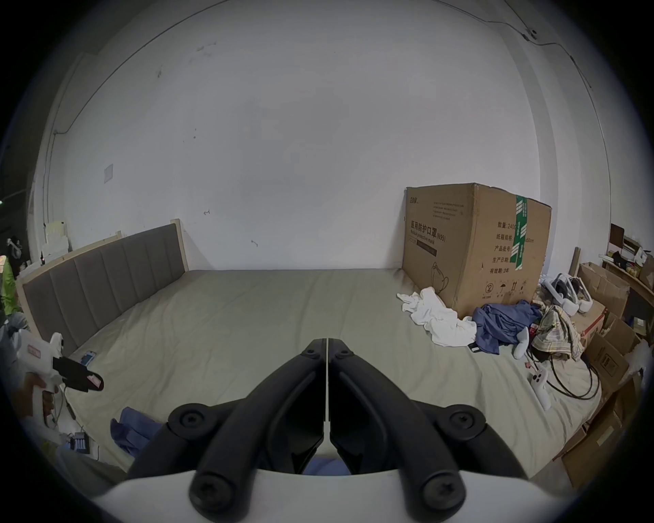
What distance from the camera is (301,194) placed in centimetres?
106.7

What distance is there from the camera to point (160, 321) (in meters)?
0.588

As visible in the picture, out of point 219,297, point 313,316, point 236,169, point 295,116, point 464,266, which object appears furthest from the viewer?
point 236,169

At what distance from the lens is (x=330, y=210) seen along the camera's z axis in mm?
1092

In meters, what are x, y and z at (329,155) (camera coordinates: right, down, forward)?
(0.017, -0.602, 0.991)

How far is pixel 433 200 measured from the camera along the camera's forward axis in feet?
2.373

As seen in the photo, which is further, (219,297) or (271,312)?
(219,297)

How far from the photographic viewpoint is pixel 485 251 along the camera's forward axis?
0.504 metres

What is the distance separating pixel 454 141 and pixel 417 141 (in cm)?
29.0

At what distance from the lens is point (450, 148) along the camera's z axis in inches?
36.64

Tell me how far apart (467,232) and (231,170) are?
1.249 meters

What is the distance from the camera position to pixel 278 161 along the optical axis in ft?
3.296

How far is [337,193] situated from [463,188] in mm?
696

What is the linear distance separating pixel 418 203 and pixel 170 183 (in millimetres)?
1628

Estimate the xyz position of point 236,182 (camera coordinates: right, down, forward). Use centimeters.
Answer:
(-55.1, -49.0, 104.2)

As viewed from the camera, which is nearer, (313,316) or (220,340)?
(220,340)

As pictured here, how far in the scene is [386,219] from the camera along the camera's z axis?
1101 mm

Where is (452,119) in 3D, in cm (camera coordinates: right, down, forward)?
(82.0, -93.0, 85.7)

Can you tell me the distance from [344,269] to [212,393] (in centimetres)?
93.6

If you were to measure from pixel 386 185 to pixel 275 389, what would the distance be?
115.4 centimetres

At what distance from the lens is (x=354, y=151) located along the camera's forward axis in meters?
0.979

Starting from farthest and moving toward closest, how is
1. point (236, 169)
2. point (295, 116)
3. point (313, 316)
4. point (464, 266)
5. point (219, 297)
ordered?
point (236, 169) > point (295, 116) > point (219, 297) > point (313, 316) > point (464, 266)

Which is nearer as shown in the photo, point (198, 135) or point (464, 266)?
point (464, 266)
